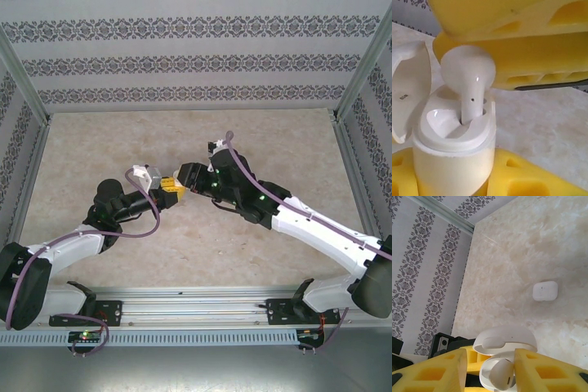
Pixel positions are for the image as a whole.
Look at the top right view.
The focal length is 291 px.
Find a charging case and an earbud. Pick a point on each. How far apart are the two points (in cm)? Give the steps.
Charging case: at (453, 155), depth ≈ 6.4 cm
Earbud: at (468, 74), depth ≈ 7.6 cm
Offset across the image ≈ 1.8 cm
Depth offset = 7.6 − 6.4 = 1.2 cm
Straight-line distance = √(offset across the image² + depth offset²) = √(1.8² + 1.2²) = 2.2 cm
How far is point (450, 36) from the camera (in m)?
0.066
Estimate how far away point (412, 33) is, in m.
0.748
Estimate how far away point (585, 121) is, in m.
0.538
